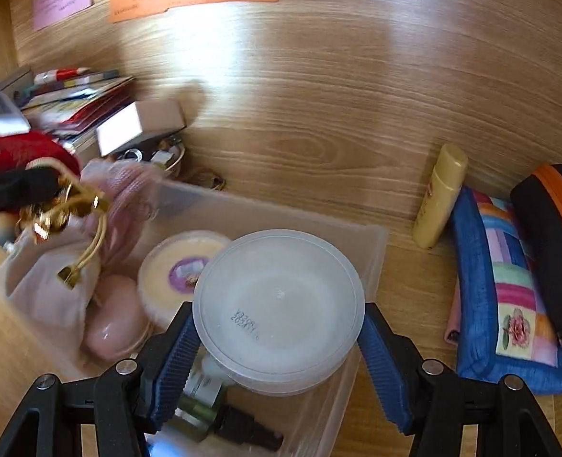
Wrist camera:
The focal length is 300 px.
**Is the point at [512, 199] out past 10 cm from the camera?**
yes

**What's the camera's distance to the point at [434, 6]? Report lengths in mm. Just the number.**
171

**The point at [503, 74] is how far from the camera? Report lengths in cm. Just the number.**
18.1

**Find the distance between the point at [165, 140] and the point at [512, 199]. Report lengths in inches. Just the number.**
14.3

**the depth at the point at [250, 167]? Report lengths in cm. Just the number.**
33.3

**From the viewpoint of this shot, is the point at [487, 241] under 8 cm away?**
no

